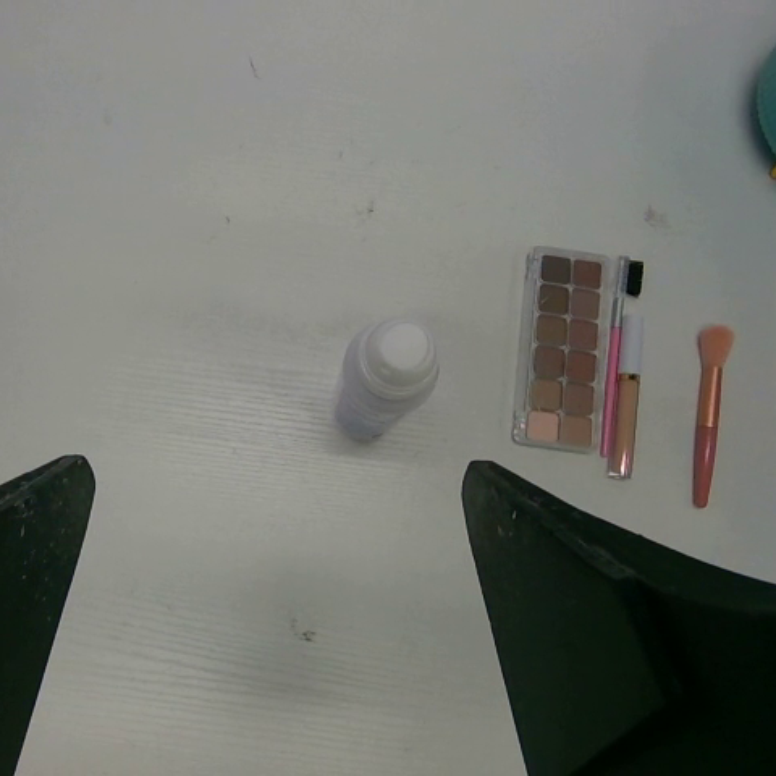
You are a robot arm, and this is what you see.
the white bottle @ (388, 380) distance (gripper tips) = 11.2 cm
distance from fingertips to the orange brush @ (718, 338) = 37.9 cm
end effector tip to the eyeshadow palette @ (571, 283) distance = 33.3 cm
